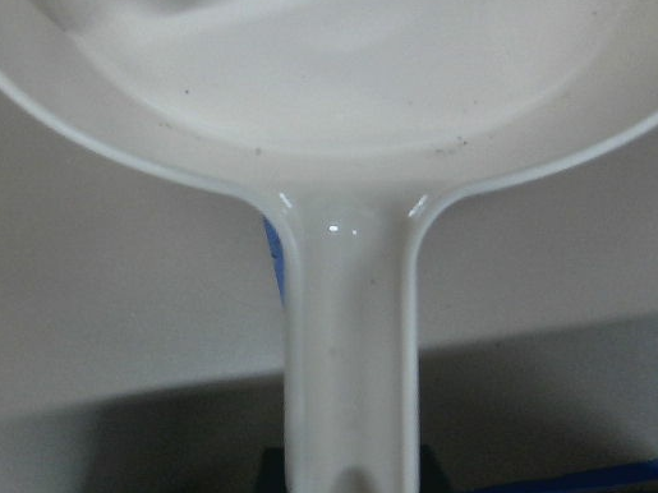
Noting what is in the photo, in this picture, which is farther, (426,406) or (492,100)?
(426,406)

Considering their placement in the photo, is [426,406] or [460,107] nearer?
[460,107]

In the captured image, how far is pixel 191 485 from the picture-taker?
252 mm

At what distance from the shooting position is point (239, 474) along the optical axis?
25.1cm

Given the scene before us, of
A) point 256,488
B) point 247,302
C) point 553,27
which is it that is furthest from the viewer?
point 247,302

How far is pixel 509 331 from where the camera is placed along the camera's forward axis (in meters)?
0.235

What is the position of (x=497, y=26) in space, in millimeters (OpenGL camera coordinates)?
(58, 76, -211)

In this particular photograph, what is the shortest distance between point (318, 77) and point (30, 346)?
0.159 meters

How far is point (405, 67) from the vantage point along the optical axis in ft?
0.698

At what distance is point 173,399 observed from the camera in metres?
0.243

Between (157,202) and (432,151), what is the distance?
0.103m

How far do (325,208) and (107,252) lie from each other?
0.112m

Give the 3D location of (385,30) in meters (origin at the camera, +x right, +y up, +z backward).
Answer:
(0.019, 0.075, -0.211)

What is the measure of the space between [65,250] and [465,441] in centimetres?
17.9

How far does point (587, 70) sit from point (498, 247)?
67 millimetres

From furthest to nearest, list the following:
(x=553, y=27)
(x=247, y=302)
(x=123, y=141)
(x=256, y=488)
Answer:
(x=247, y=302) → (x=553, y=27) → (x=123, y=141) → (x=256, y=488)

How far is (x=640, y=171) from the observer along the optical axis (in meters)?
0.220

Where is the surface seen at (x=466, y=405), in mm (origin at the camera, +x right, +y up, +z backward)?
(56, -65, -242)

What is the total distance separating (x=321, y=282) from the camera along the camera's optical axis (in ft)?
0.492

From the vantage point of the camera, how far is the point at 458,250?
0.746 feet

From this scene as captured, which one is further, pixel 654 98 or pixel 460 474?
pixel 460 474

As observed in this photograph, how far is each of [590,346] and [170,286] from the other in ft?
0.548

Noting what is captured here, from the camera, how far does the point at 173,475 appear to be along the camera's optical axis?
0.824 ft
